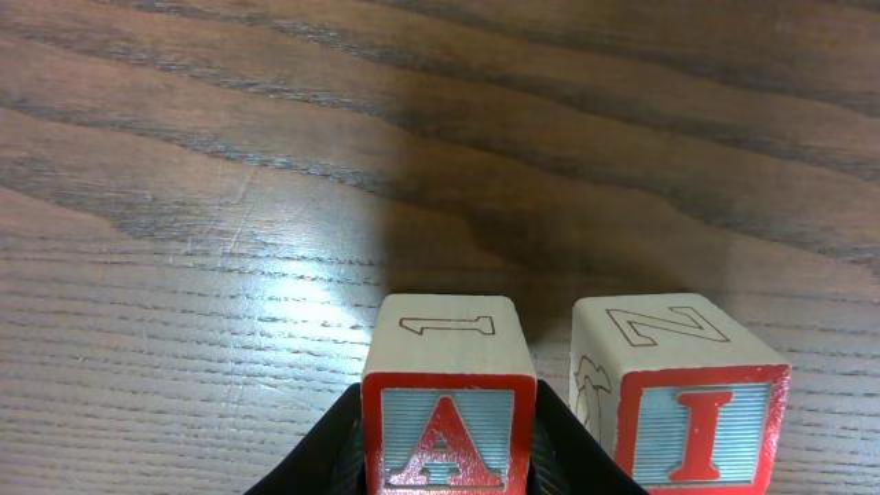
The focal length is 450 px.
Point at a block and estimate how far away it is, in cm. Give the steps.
Pixel: (450, 382)
Endpoints: (362, 394), (535, 394)
Size in the image = 535 - 362 = 173 px
Actual size ≈ 3.0 cm
Depth = focal length × actual size / size in the image = 450 × 3.0 / 173 = 7.8 cm
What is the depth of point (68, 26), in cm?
8.7
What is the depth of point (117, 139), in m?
0.094
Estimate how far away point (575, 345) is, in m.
0.103
